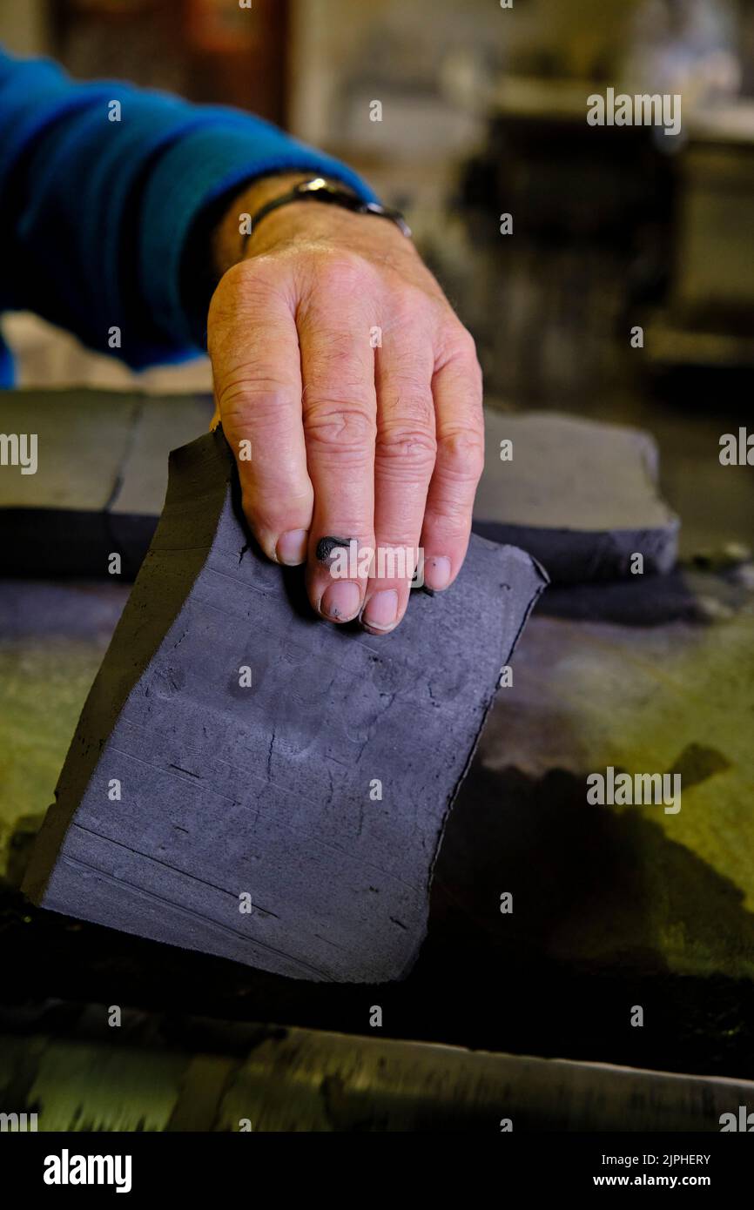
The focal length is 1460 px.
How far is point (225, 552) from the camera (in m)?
0.496
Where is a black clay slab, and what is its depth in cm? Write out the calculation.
Position in the image: (272, 751)
Edges: (155, 936), (474, 539)
Apparent size = sqrt((474 - 155)^2 + (936 - 539)^2) = 509 px
Real size ≈ 18.0 cm
Distance = focal length * real size / apparent size = 1460 * 18.0 / 509 = 51.6 cm
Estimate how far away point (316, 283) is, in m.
0.527
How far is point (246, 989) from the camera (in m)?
0.570
